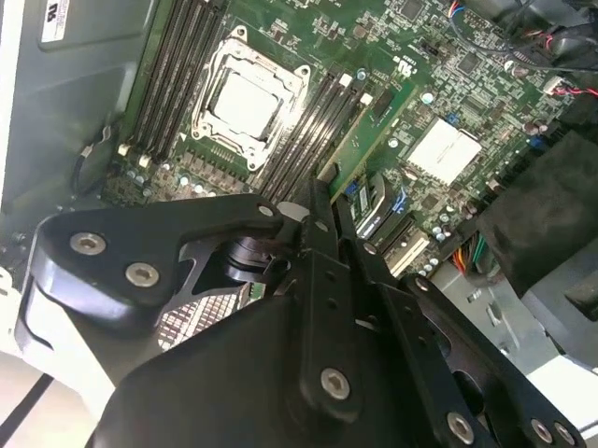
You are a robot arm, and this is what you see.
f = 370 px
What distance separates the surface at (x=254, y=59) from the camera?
0.283 m
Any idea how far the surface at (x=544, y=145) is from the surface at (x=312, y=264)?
0.276 m
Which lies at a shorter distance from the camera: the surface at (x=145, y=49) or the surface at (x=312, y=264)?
The surface at (x=312, y=264)
